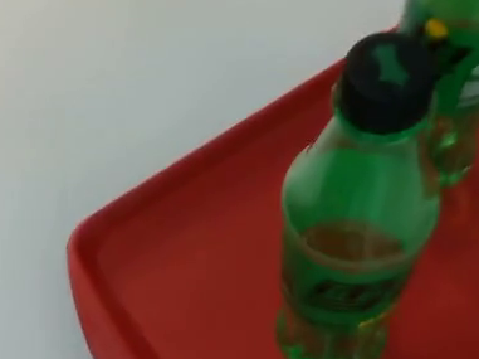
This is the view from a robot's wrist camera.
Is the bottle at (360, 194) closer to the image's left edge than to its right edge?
No.
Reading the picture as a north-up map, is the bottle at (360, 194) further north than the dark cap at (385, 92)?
No.
